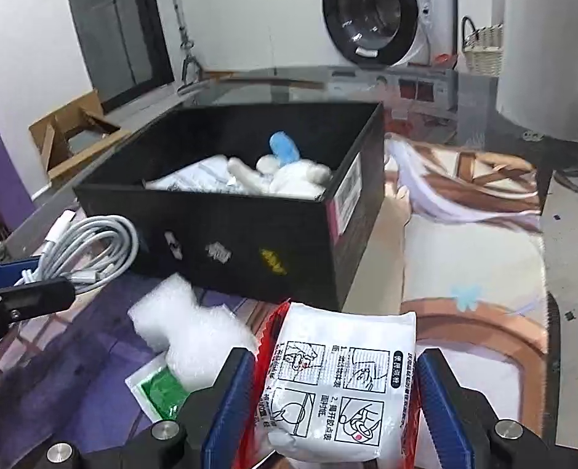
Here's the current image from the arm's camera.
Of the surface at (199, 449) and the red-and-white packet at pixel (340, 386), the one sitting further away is the red-and-white packet at pixel (340, 386).
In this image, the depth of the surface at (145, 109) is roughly 2235 mm.
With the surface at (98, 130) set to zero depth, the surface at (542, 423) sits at -1122 mm.
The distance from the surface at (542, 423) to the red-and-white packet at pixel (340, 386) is 107 mm.
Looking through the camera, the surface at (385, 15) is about 1353 mm away.
